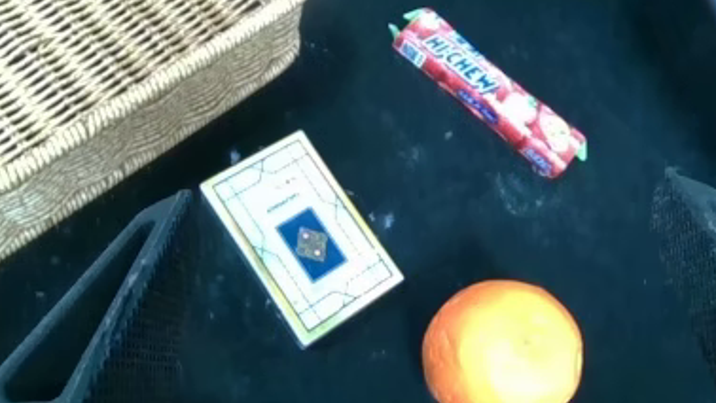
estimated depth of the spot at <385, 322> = 315 mm.
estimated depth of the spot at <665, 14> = 425 mm.
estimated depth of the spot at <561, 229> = 351 mm.
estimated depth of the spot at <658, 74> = 406 mm.
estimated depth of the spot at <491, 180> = 353 mm.
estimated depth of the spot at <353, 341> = 308 mm.
